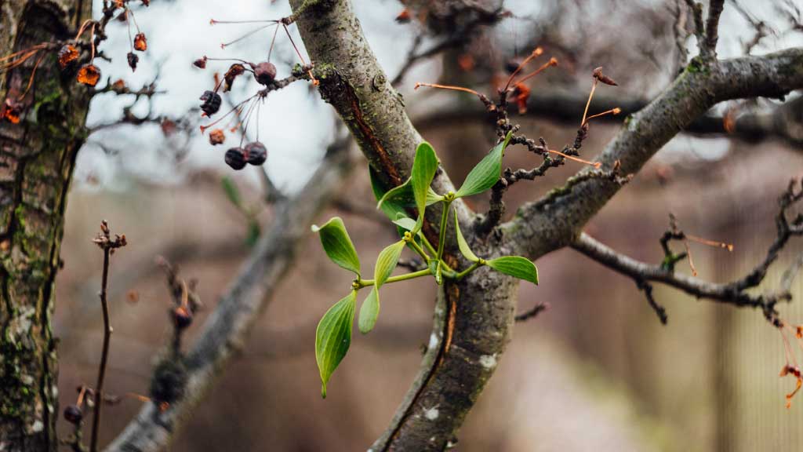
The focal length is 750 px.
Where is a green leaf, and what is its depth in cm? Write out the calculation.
Pixel: (334, 337)
Edges: (321, 395), (352, 290)
Apparent size = √((352 - 321)² + (395 - 290)²) = 109 px
Real size ≈ 4.8 cm
Depth = focal length · real size / apparent size = 750 · 4.8 / 109 = 33.0 cm
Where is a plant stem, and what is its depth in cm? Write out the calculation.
Pixel: (397, 278)
Edges: (360, 284), (431, 273)
Apparent size = √((431 - 360)² + (284 - 273)²) = 72 px
Real size ≈ 3.1 cm
Depth = focal length · real size / apparent size = 750 · 3.1 / 72 = 32.3 cm
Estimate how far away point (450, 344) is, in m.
0.384
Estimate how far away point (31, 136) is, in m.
0.426
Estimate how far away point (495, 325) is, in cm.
38.5
